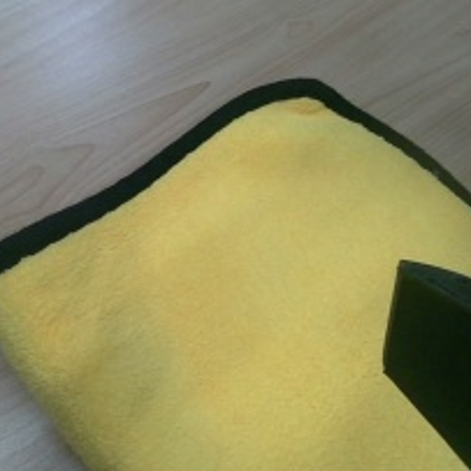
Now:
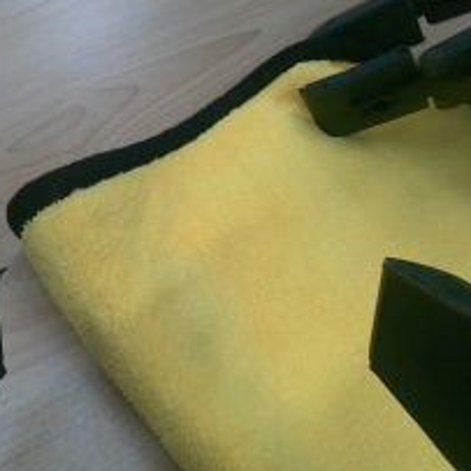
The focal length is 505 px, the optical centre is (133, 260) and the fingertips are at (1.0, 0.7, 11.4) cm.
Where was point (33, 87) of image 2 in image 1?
out of view
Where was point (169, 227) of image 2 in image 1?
[117, 284]
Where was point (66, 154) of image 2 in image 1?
[24, 214]
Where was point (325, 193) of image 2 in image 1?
[268, 244]
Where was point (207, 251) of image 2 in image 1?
[152, 306]
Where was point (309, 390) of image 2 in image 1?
[249, 436]
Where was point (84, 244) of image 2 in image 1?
[31, 311]
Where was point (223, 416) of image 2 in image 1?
[161, 468]
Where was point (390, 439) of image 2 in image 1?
out of view
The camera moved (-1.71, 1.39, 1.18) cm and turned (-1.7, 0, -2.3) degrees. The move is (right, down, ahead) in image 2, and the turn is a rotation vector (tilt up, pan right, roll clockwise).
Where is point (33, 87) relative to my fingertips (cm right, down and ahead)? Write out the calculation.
Match in image 1: out of view, so can't triangulate
Estimated depth ≈ 20.5 cm
Right of the camera = (x - centre x) × depth / focal length = (33 - 133) × 20.5 / 505 = -4.1 cm
Down from the camera = (y - centre y) × depth / focal length = (87 - 260) × 20.5 / 505 = -7.0 cm
Offset = (right, down, depth) - fingertips = (-4.1, -7.0, 20.5) - (1.0, 0.7, 11.4) = (-5.1, -7.7, 9.1) cm
Between the fingers? no
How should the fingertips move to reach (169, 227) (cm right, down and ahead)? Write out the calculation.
Match in image 1: (117, 284)
Lens distortion: small
Corrected for the turn = (117, 284) rotated by (1.7, 0, 2.3) degrees = (116, 268)
Disparity in x = 116 - 169 = -53 px
Pixels from centre = 116 - 133 = -17 px
Depth = (focal length × move right - pixels from centre × move ahead) / disparity = (505 × (-1.71) - (-17) × 1.18) / (-53) = (-863.55 - (-20.06)) / (-53) = -843.49 / (-53) = 15.9 cm
Right of the camera = (x - centre x) × depth / focal length = (169 - 133) × 15.9 / 505 = 1.1 cm
Down from the camera = (y - centre y) × depth / focal length = (227 - 260) × 15.9 / 505 = -1.0 cm
Offset = (right, down, depth) - fingertips = (1.1, -1.0, 15.9) - (1.0, 0.7, 11.4) = (0.1, -1.7, 4.5) cm
Between the fingers? no
